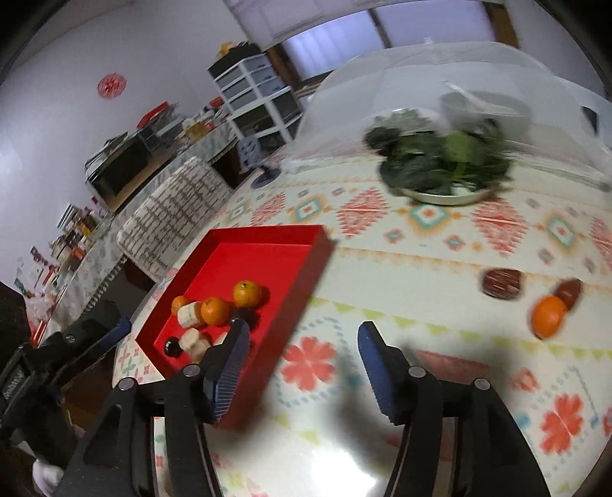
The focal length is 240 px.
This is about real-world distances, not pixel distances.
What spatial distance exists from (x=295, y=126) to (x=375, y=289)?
1.43 m

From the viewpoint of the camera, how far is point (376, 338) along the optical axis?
0.325 feet

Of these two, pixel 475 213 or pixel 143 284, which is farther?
pixel 143 284

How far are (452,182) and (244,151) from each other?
0.43m

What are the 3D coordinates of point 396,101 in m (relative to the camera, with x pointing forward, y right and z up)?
(0.358, 0.188, 0.324)

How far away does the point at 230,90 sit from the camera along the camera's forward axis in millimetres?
1153

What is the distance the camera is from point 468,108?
0.22m

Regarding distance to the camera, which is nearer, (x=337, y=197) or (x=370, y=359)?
(x=370, y=359)

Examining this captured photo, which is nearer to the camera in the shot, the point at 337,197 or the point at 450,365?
the point at 450,365

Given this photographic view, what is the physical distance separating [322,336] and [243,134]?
1.61 m

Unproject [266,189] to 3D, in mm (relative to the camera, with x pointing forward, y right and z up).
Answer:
(485, -77, 161)

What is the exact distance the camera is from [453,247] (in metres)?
0.21

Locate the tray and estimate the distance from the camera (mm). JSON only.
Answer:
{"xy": [260, 260], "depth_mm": 323}

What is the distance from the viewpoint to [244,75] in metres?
1.03

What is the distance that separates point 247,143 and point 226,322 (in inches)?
15.76

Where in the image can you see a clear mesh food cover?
[440,77]

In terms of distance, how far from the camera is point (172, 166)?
1129 millimetres

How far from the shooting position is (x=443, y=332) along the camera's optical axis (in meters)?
0.16

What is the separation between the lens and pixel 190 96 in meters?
1.48
